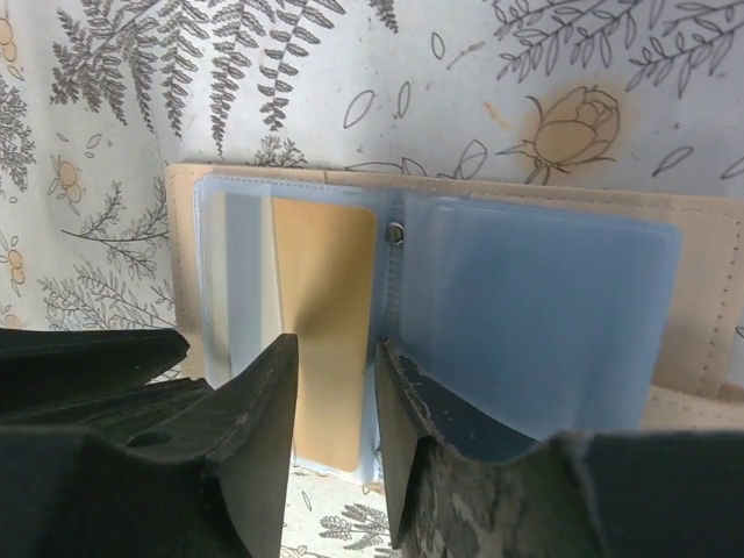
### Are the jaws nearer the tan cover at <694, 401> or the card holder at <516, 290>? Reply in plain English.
Nearer: the card holder

